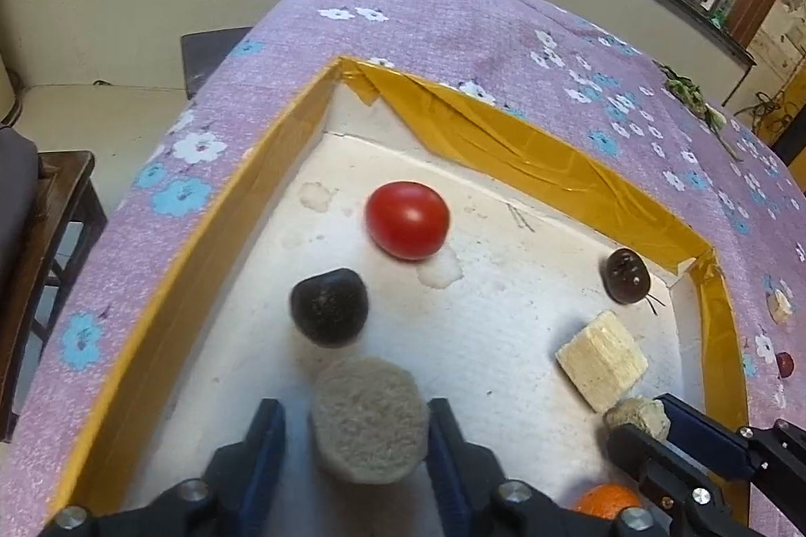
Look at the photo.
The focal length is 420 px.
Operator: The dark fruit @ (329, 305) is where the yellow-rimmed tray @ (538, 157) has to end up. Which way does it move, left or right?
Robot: Left
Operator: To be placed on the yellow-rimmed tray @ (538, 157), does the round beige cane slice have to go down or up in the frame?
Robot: Up
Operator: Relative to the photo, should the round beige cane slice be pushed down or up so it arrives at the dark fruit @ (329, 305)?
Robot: Up
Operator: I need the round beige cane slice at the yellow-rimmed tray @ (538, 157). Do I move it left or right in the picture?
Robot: Right
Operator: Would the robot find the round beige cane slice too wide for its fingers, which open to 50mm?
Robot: No
